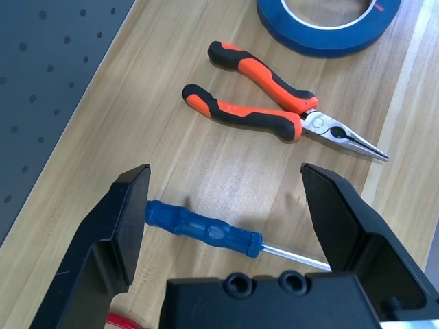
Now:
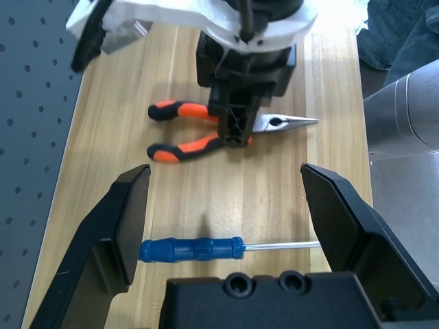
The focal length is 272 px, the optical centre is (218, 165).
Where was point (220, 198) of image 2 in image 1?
[252, 182]
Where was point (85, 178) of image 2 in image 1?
[109, 109]
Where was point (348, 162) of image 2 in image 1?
[416, 192]
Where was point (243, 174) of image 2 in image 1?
[287, 163]
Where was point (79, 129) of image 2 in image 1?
[118, 51]
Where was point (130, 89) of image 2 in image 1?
[189, 23]
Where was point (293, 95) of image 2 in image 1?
[377, 90]
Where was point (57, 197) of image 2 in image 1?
[74, 119]
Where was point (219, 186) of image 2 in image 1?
[255, 168]
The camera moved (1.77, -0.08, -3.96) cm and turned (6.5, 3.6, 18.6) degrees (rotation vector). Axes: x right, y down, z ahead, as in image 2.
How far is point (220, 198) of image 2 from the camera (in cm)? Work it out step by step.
Match in image 1: (252, 182)
Lens distortion: small
Corrected for the turn = (252, 182) rotated by (-6.5, -3.6, -18.6) degrees = (244, 203)
Parallax in x = 244 - 220 = 24 px
Pixels from centre = 244 - 218 = 26 px
Depth = (focal length * move right - pixels from centre * move ahead) / parallax = (272 * 1.77 - 26 * (-3.96)) / 24 = (481.44 - (-102.96)) / 24 = 584.4 / 24 = 24.3 cm
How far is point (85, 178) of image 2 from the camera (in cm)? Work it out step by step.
Match in image 1: (109, 109)
Lens distortion: small
Corrected for the turn = (109, 109) rotated by (-6.5, -3.6, -18.6) degrees = (82, 180)
Parallax in x = 82 - 85 = -3 px, too small to triangulate
Depth by eye: about 26.8 cm
